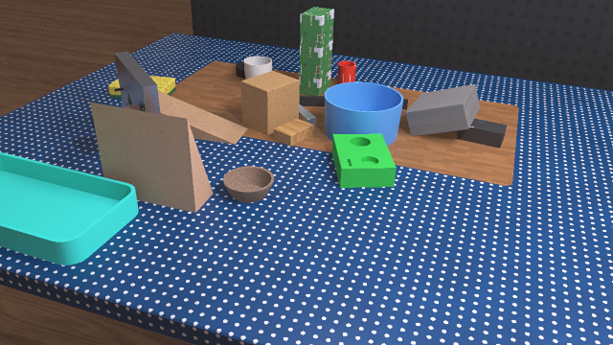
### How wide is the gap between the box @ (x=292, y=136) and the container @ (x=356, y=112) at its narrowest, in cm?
1.9

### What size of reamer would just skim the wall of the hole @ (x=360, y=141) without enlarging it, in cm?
3.2

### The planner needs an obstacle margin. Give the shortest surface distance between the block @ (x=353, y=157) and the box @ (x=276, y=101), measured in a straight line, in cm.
11.5

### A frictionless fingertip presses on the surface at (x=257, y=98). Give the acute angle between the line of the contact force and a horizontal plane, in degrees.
0

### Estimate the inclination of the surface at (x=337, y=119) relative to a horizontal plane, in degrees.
87

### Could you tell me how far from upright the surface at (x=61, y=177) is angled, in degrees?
0

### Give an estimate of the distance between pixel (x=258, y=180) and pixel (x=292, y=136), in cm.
13.5

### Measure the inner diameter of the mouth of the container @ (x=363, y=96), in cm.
12.5

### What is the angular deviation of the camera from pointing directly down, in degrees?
60

